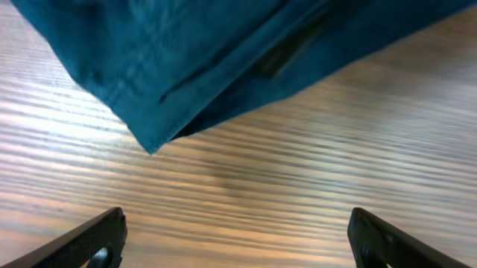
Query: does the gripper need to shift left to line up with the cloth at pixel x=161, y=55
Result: Yes.
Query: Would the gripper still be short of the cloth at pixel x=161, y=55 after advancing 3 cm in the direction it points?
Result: Yes.
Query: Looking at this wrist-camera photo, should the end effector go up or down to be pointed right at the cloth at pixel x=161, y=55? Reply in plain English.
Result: Seen from the hand camera, aiming at the cloth at pixel x=161, y=55 calls for a shift up.
